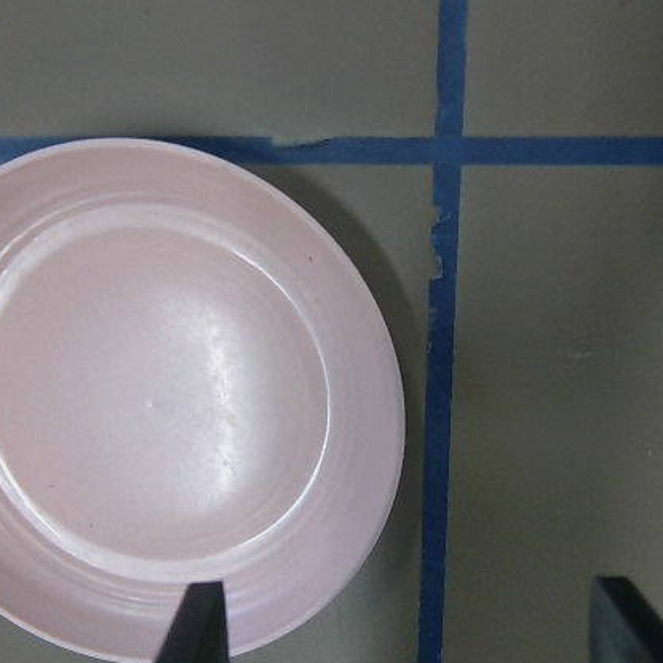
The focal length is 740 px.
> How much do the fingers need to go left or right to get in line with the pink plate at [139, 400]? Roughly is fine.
Should be 10 centimetres to the left.
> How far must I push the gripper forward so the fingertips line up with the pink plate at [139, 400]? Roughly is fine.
About 14 centimetres.
